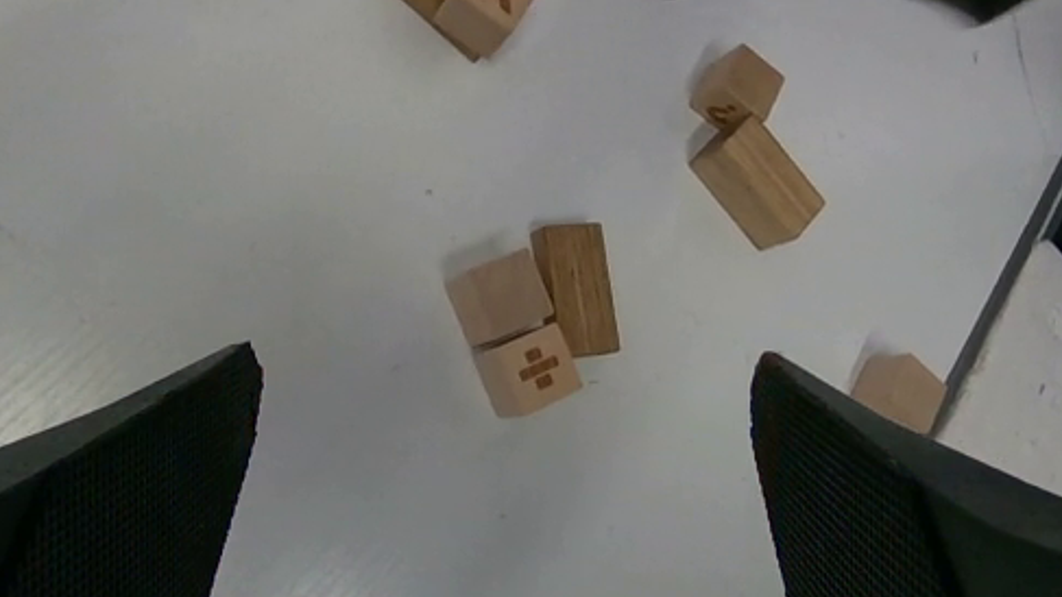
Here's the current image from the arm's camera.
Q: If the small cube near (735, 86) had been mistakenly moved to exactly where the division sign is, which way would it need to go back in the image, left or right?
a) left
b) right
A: b) right
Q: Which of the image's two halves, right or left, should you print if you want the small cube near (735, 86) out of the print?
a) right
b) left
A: b) left
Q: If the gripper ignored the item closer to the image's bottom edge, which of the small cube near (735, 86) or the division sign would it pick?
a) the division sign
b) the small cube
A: b) the small cube
